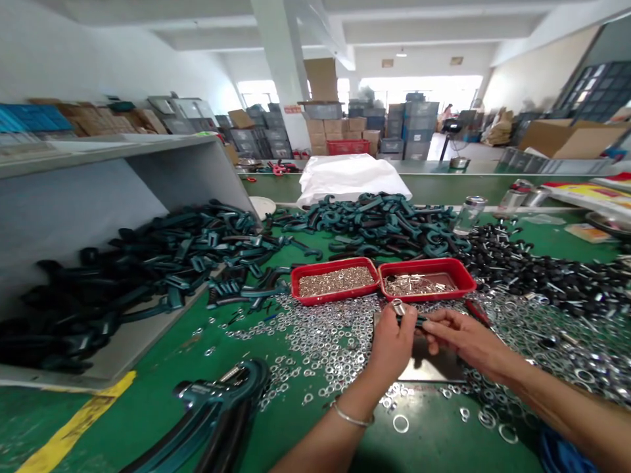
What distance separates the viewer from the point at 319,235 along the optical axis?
0.77 meters

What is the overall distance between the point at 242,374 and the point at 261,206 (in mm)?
887

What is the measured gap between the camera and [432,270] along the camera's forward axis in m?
0.47

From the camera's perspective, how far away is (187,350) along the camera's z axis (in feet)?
1.50

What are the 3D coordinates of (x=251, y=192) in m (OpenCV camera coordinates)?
(-0.438, -0.421, 1.652)

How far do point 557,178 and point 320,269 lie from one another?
5.599 feet

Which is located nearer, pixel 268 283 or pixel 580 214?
pixel 268 283

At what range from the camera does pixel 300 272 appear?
538mm

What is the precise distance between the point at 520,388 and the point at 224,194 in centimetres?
87.3

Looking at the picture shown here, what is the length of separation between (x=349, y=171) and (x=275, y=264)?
1.897 ft

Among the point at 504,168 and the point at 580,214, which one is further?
the point at 504,168

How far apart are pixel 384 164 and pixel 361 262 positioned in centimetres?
66.7

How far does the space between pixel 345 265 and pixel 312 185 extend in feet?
1.51

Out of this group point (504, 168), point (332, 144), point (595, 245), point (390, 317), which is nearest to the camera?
point (390, 317)

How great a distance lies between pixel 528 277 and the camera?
0.40m

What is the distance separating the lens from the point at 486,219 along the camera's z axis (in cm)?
71.8

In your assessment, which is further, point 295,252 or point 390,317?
point 295,252

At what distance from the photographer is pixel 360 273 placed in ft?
1.72

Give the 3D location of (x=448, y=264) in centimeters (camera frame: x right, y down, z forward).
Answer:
(32.2, 9.3, 43.8)

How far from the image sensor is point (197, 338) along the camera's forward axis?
0.48 meters

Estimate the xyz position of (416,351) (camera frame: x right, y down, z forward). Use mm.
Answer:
(177, 278, 322)

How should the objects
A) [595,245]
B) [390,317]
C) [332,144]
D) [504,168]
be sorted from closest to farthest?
[390,317], [595,245], [504,168], [332,144]

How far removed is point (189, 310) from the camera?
54.8 cm
